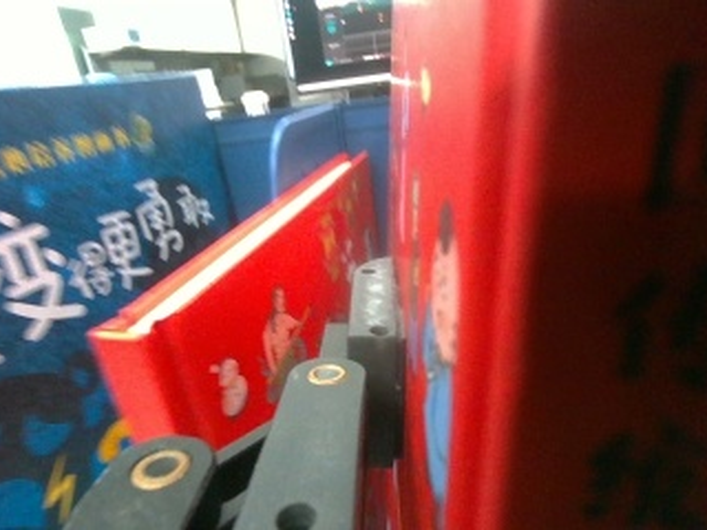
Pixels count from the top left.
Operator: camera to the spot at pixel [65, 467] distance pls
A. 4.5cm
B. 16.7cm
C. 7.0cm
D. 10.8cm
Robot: B.
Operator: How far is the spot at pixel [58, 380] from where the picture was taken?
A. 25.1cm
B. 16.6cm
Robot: B.
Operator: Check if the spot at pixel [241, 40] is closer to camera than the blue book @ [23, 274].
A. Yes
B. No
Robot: B.
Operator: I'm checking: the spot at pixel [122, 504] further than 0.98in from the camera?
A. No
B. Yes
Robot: B.
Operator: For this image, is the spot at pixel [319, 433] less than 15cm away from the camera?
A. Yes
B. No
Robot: A.
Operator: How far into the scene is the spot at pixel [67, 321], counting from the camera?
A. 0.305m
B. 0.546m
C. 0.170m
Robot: C.
